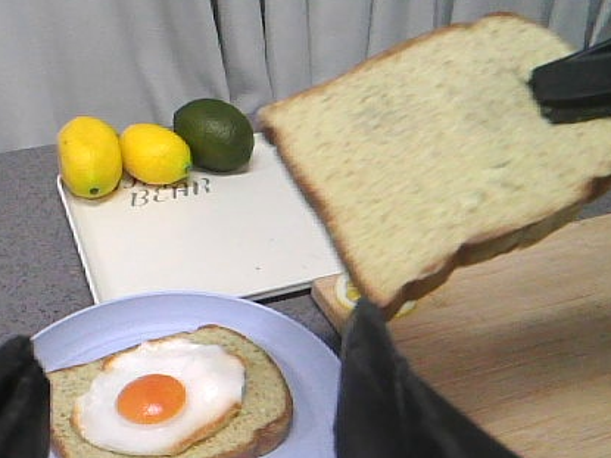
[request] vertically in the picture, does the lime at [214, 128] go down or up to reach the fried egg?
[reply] down
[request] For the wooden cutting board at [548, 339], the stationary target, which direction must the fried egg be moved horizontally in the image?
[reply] right
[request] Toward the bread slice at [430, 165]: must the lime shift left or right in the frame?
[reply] right
